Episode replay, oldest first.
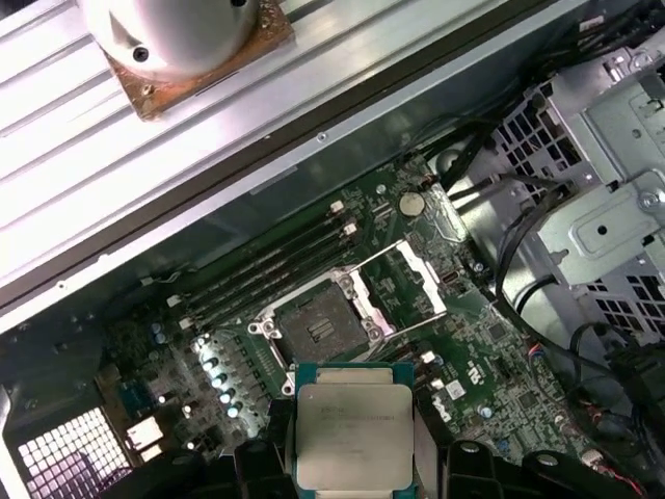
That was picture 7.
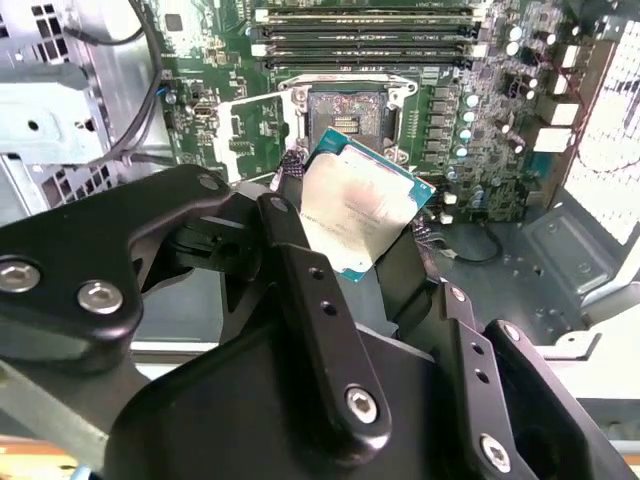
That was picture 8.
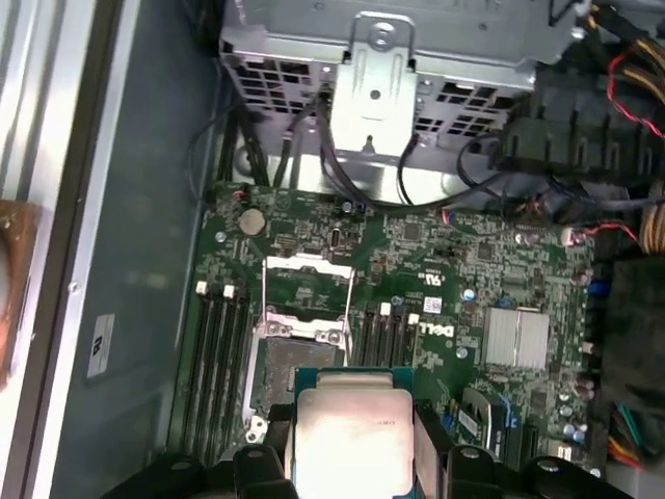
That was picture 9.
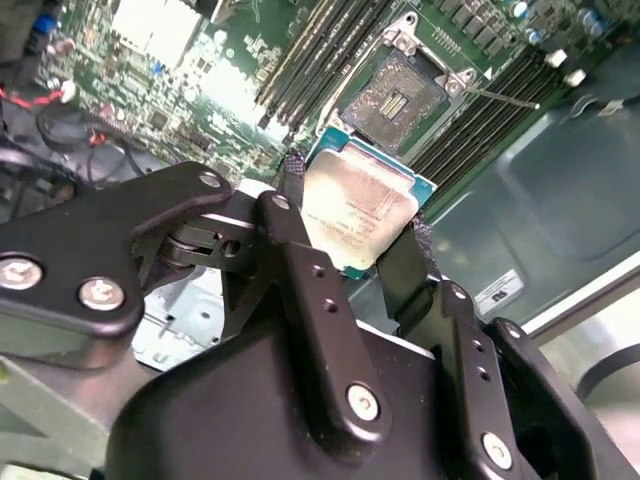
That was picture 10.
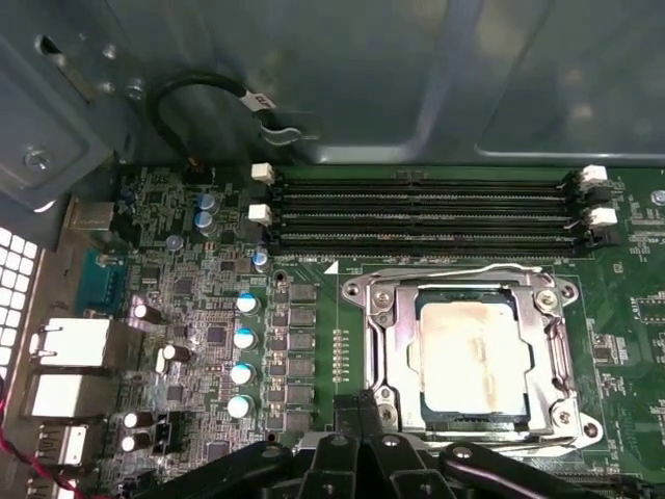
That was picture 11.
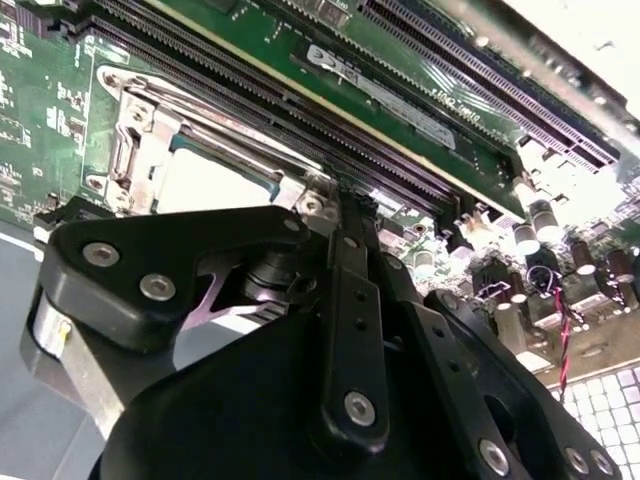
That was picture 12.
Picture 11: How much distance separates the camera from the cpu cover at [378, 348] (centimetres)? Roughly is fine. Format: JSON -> {"value_cm": 17}
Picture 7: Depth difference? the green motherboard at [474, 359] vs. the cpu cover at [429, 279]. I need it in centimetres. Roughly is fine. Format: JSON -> {"value_cm": 4}
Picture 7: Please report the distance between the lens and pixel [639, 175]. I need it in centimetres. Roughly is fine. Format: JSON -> {"value_cm": 25}
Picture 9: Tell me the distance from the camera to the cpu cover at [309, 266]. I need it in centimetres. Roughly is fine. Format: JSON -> {"value_cm": 31}
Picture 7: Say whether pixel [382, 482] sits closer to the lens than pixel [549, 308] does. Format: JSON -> {"value": true}
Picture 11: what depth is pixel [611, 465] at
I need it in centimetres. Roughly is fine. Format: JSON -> {"value_cm": 16}
